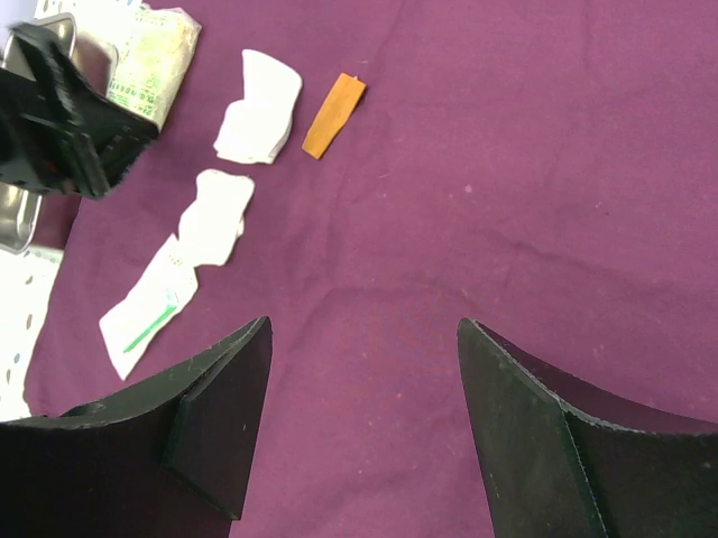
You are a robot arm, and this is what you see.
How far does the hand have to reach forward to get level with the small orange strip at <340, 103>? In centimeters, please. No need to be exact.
19 centimeters

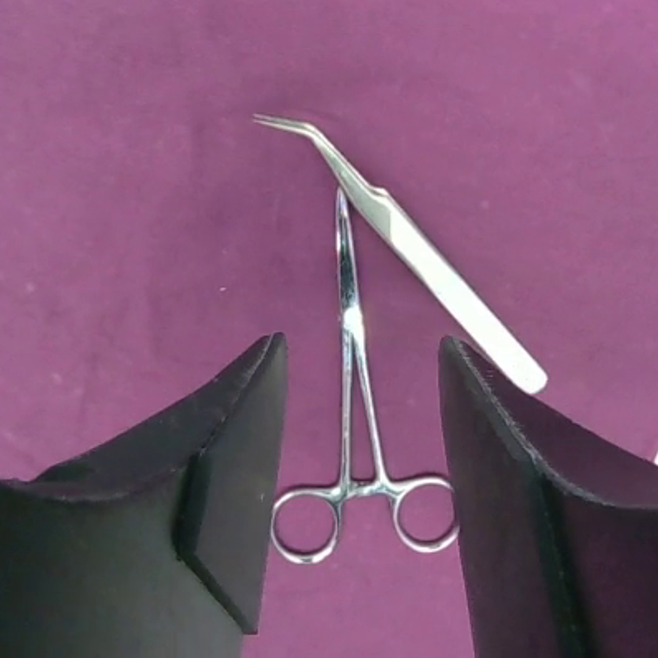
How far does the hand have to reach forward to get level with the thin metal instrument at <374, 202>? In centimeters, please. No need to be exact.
5 centimeters

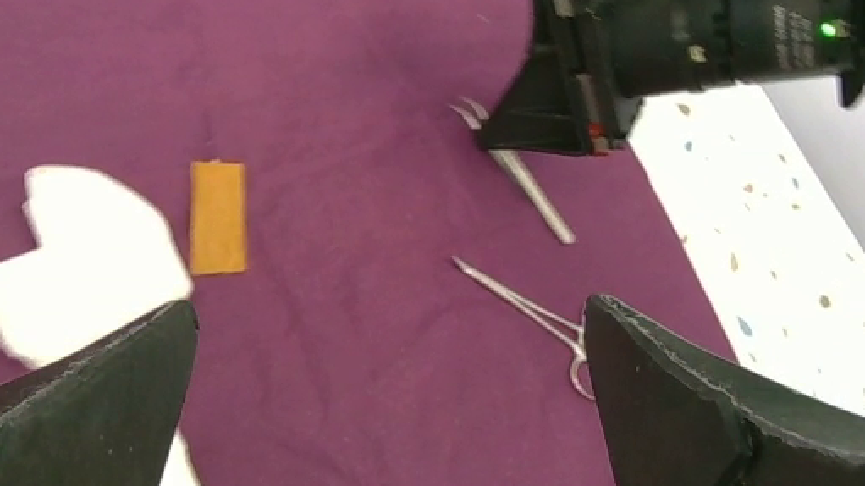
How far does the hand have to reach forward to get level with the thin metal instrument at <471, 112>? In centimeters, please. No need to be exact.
25 centimeters

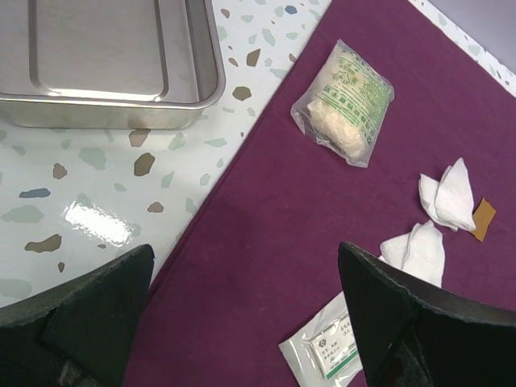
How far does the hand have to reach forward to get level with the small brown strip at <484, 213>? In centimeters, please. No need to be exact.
15 centimeters

